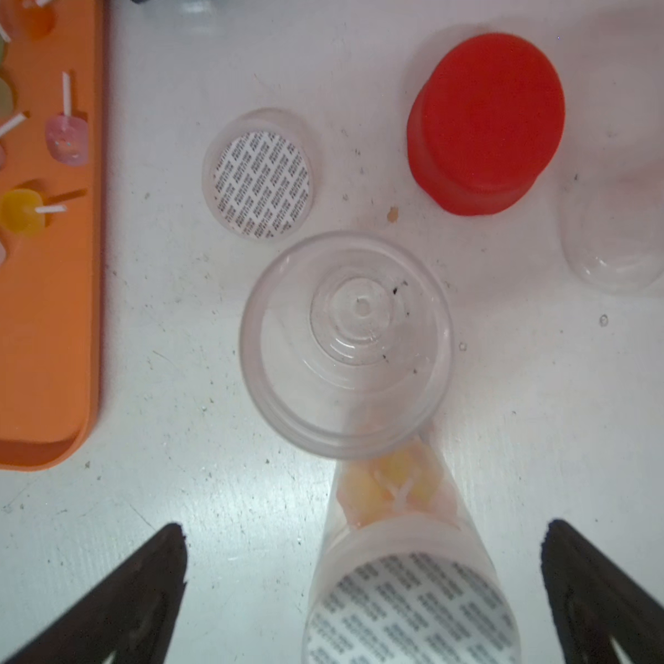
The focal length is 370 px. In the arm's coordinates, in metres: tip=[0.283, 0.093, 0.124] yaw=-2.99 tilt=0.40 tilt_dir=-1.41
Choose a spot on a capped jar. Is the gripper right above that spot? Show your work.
Capped jar: at (409, 604)
Where the gripper would land: (370, 543)
Offset right in the picture ~ 0.010 m
Offset up in the picture ~ -0.012 m
Picture right, in the arm's axes = (cos(yaw), sin(yaw)) = (cos(-2.99), sin(-2.99)) = (-0.989, -0.151)
Picture up, in the arm's axes = (-sin(yaw), cos(yaw)) = (0.151, -0.989)
Move = offset right * picture right + offset up * picture up = 0.010 * (-0.989, -0.151) + (-0.012) * (0.151, -0.989) = (-0.012, 0.010) m
Goal = tip + move = (0.283, 0.093) + (-0.012, 0.010) = (0.271, 0.103) m
Distance to move = sqrt((-0.012)**2 + 0.010**2) = 0.016 m
Lined up (within 0.02 m)? 0.016 < 0.02, so yes
